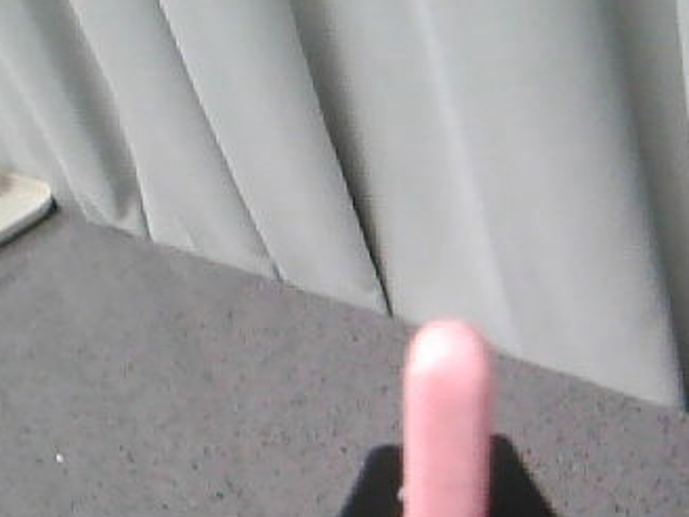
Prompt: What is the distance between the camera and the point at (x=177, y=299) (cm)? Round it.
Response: I'd estimate 71 cm.

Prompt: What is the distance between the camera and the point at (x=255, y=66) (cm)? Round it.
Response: I'd estimate 57 cm.

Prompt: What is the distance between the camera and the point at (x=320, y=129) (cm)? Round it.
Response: I'd estimate 59 cm.

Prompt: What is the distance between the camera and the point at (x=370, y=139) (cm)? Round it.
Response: I'd estimate 57 cm.

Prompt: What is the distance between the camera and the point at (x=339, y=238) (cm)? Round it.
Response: I'd estimate 62 cm.

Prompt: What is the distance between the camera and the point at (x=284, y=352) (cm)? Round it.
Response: I'd estimate 64 cm.

